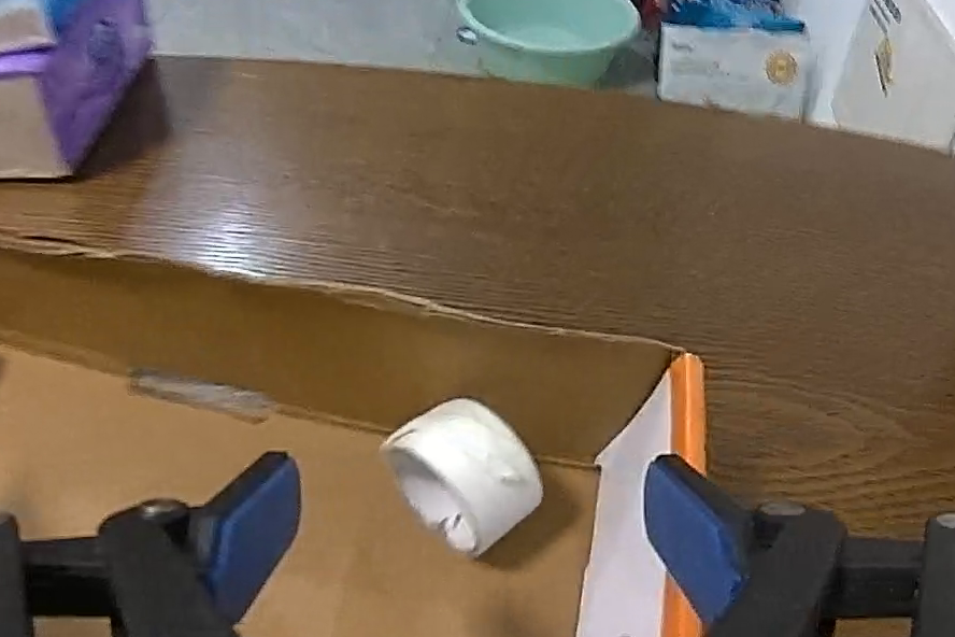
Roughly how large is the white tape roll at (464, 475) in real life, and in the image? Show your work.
True span ~ 4.2 cm
Edges: (421, 414), (509, 532)
Span in the image = sqrt((509 - 421)**2 + (532 - 414)**2) = 147 px
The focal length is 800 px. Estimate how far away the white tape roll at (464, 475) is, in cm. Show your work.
Distance = focal length * true span / span in the image = 800 * 4.2 / 147 = 22.9 cm
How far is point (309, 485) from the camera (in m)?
0.260
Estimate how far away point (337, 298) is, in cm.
23.7
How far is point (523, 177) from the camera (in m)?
0.382
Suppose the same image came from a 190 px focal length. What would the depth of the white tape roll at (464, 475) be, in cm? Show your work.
Distance = focal length * true span / span in the image = 190 * 4.2 / 147 = 5.4 cm
